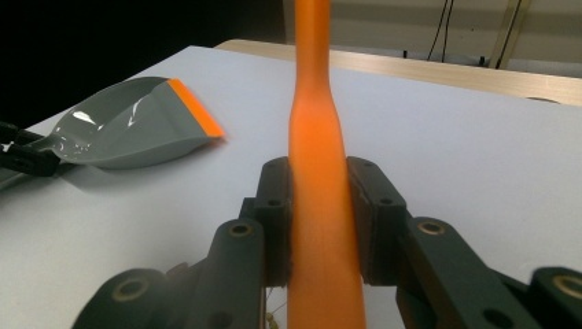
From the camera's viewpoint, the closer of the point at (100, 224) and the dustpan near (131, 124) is the point at (100, 224).
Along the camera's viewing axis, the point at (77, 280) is eight inches out.
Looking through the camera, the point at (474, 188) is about nine inches away.
